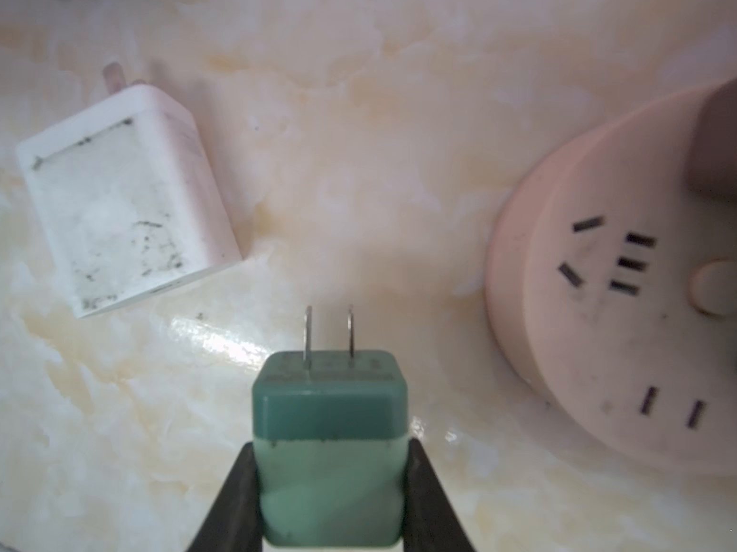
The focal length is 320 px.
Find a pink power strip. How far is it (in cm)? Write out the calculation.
Pixel: (606, 348)
Endpoints: (636, 111), (636, 458)
Size in the image = 458 - 111 = 347 px
Actual size ≈ 9.1 cm
Distance from the camera = focal length * actual size / size in the image = 320 * 9.1 / 347 = 8.4 cm
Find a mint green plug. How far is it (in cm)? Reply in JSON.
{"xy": [328, 424], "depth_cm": 7.5}
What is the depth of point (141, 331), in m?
0.138
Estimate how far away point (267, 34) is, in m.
0.120
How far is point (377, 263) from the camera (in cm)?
12.4
